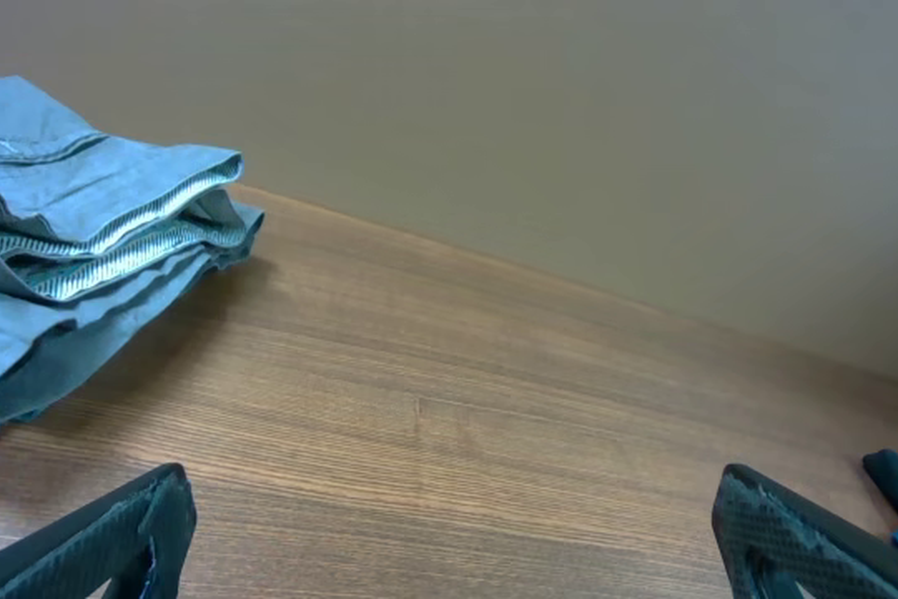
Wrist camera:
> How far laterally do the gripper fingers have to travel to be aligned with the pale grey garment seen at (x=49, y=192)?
23.7 centimeters to the left
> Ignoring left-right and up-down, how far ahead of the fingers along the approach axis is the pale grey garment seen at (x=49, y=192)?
Roughly 23.4 centimeters
